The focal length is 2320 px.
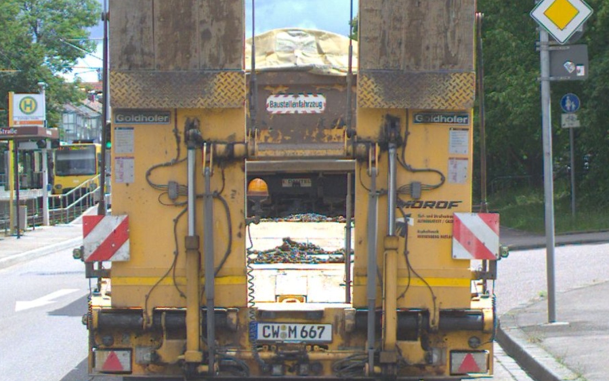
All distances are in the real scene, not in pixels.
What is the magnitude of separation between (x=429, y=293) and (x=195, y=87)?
187 centimetres

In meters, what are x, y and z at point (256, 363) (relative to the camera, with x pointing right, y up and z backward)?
(-0.29, -1.04, -14.00)

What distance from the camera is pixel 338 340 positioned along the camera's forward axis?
14.2m

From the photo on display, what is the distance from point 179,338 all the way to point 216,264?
1.74 feet

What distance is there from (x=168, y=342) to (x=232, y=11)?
2043 millimetres

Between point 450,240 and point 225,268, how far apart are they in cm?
137

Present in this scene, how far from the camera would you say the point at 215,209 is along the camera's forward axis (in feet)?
45.7

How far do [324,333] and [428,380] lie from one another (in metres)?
0.69

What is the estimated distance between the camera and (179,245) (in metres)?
13.9

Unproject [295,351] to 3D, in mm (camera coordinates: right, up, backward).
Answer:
(-53, -960, -13921)

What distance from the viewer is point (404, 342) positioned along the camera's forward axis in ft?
45.6

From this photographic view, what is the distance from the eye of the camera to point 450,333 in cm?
1397

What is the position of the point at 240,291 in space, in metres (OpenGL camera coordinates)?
(-0.38, -0.60, -13.94)

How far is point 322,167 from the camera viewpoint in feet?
81.3

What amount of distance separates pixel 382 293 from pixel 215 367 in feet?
3.60

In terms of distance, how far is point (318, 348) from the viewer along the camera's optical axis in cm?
1425

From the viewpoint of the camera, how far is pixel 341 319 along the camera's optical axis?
14083 mm

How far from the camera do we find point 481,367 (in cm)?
1417
